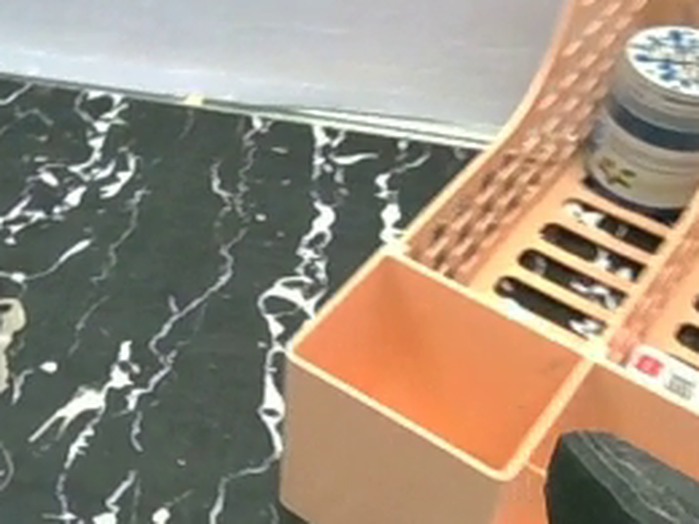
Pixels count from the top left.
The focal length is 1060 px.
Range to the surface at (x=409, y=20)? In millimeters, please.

572

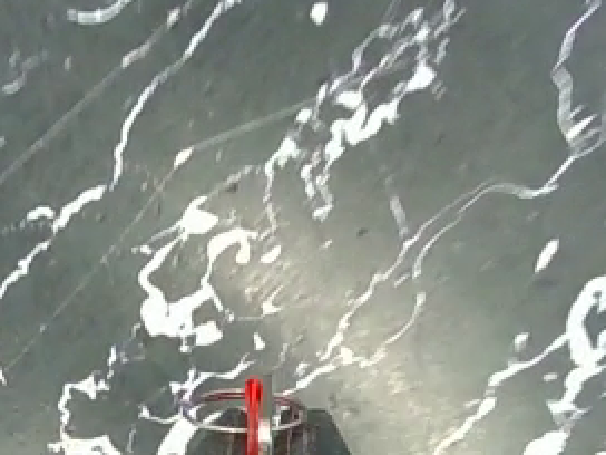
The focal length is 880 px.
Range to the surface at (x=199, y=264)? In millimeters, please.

263

